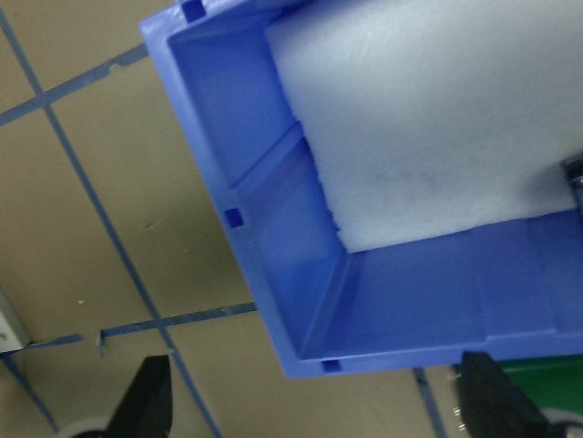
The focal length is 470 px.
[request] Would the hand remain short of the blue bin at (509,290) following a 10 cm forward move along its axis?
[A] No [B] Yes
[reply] [A] No
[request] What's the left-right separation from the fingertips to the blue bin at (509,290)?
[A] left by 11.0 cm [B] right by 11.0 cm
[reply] [B] right by 11.0 cm
